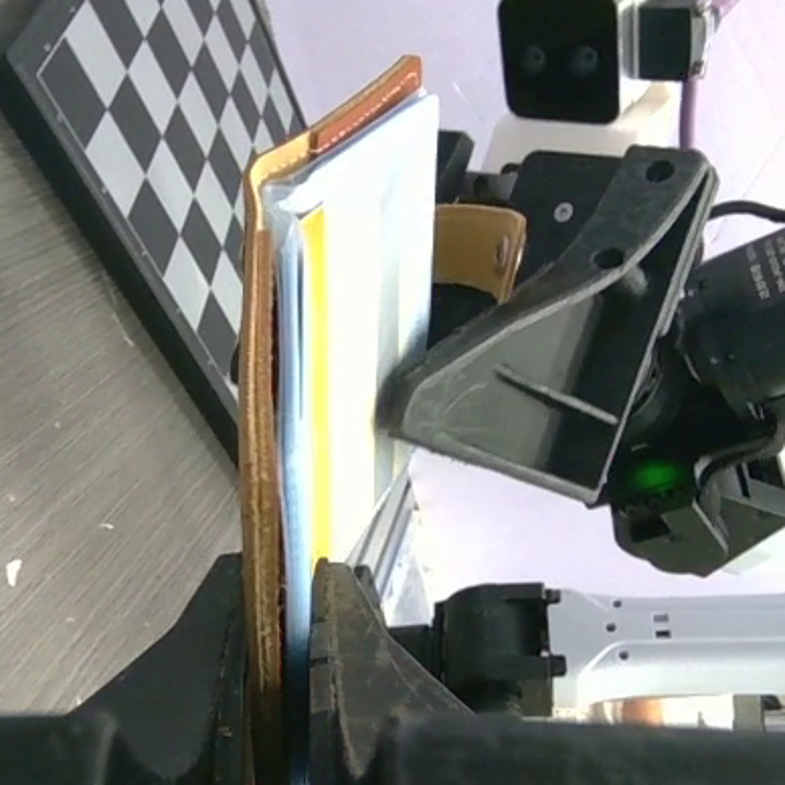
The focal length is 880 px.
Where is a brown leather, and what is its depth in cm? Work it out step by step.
Position in the image: (478, 229)
Edges: (473, 289), (482, 204)
Apparent span = √((482 − 473)² + (289 − 204)²) = 85 px
Real span ≈ 2.5 cm
Depth = focal length × real span / apparent span = 880 × 2.5 / 85 = 25.9 cm
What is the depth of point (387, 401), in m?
0.202
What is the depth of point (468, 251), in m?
0.257
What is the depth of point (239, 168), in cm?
53.2
